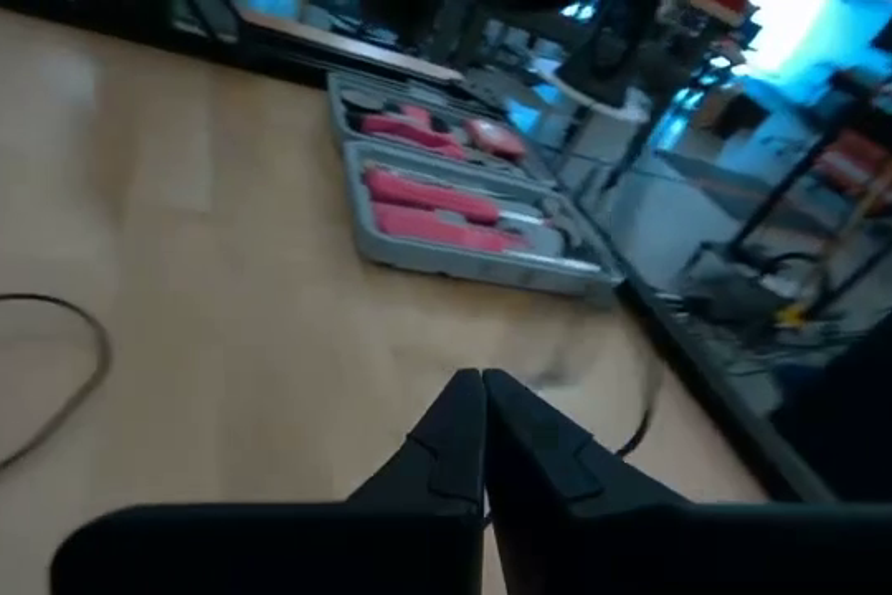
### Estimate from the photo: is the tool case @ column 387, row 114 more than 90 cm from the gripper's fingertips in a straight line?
No

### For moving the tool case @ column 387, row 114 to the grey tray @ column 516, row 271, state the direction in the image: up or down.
down

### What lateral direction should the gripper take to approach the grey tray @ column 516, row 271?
right

